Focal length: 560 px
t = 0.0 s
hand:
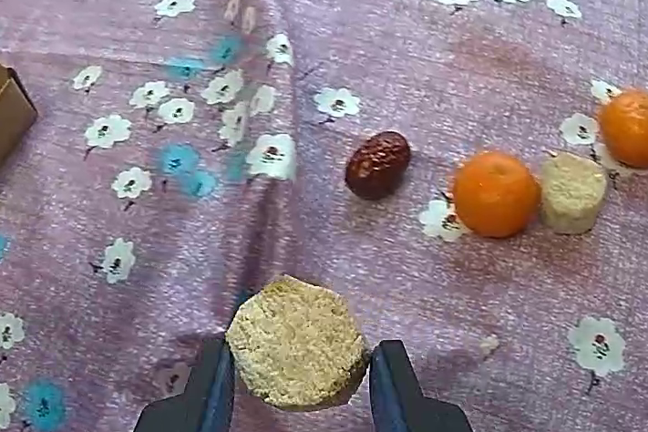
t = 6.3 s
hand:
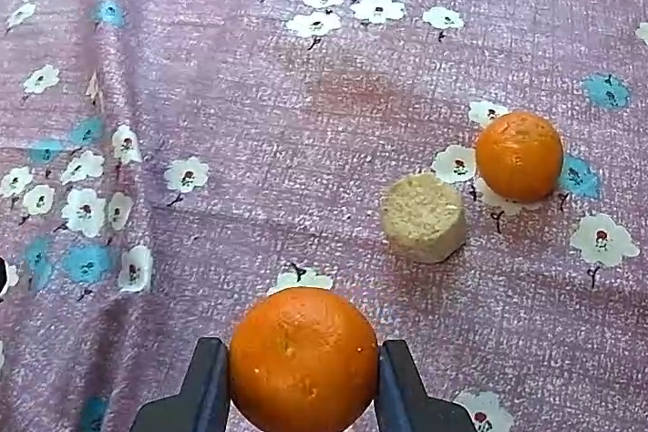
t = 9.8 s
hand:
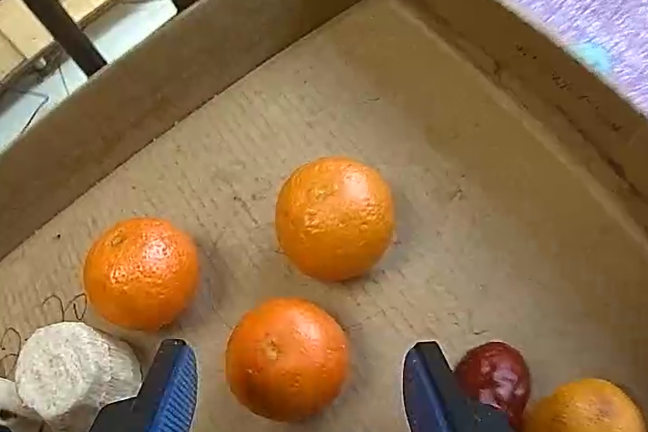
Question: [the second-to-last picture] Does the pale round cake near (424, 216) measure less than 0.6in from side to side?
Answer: Nope.

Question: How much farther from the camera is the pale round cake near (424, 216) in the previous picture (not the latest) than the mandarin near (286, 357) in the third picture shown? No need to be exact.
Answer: 2in.

